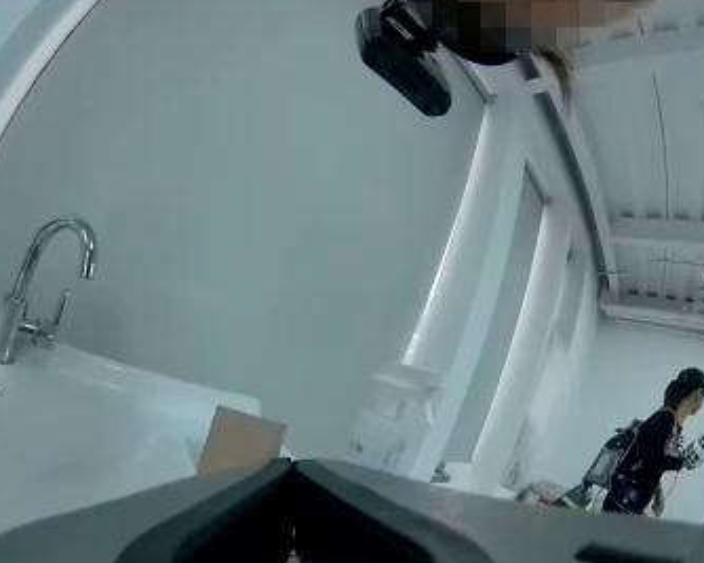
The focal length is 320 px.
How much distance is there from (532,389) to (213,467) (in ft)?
6.940

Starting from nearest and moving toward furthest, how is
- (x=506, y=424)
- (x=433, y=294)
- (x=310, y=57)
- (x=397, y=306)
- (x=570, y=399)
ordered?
(x=310, y=57) → (x=397, y=306) → (x=433, y=294) → (x=506, y=424) → (x=570, y=399)

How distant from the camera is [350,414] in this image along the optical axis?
1.165 m

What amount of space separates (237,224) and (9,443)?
694 millimetres

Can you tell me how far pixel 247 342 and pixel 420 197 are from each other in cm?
89.7

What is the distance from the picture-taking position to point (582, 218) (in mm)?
2487

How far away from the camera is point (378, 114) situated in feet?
3.689

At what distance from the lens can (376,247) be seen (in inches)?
45.75

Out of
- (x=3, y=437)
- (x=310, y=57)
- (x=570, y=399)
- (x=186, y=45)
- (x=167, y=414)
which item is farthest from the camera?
(x=570, y=399)

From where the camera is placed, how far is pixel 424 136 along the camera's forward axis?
1307 millimetres

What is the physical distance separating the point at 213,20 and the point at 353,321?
1036mm

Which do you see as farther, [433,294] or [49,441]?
[433,294]

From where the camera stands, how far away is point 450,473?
181.4 centimetres

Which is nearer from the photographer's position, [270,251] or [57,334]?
[57,334]

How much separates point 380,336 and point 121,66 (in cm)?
117.9

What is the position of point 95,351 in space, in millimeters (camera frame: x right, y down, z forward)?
(-589, 155, 581)

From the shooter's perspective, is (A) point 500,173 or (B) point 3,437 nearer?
(B) point 3,437

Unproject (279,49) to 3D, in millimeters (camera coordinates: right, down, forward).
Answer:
(-192, -708, 845)

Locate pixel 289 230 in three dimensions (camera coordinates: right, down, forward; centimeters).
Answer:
(-17.9, -15.0, 91.9)

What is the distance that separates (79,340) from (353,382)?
900 mm

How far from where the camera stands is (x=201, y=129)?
28.39 inches

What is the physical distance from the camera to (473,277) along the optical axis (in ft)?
4.492

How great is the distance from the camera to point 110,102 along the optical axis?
1.857 ft
